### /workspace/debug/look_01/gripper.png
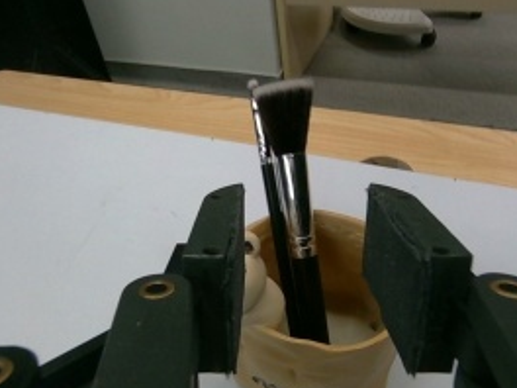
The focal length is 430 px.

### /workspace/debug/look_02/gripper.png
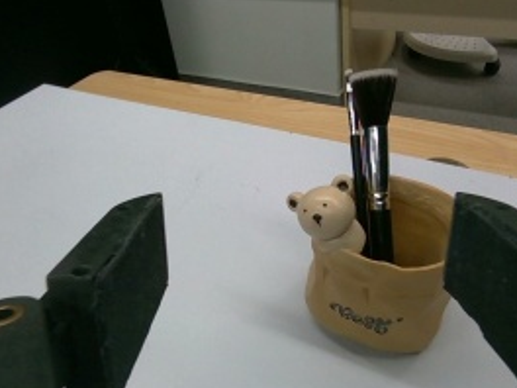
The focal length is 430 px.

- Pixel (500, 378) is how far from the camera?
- 22.1 cm
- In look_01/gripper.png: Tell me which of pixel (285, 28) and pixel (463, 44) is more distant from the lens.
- Pixel (463, 44)
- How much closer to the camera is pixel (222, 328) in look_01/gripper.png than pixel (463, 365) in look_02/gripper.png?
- 15.3 cm
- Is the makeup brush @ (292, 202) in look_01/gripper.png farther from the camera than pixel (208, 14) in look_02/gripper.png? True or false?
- False
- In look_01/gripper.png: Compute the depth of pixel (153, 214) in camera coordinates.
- 31.8 cm
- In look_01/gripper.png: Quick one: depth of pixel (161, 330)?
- 6.0 cm
